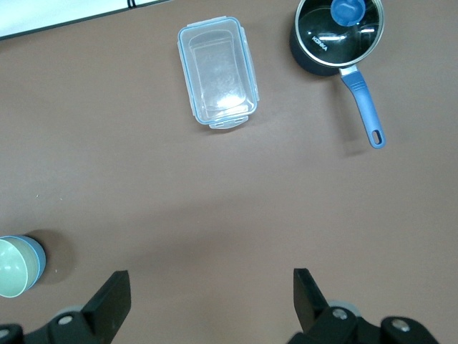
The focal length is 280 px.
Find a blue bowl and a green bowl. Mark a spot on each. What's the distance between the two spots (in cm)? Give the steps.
Blue bowl: pixel (41, 258), depth ≈ 62.1 cm
Green bowl: pixel (12, 267), depth ≈ 58.4 cm
Gap in the image plane ≈ 3.6 cm
Depth gap = 62.1 − 58.4 = 3.7 cm
Distance = √(gap in the image plane² + depth gap²) = √(3.6² + 3.7²) = 5.2 cm
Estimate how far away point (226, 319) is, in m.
0.666
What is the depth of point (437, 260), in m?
0.643
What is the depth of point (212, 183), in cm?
64.8
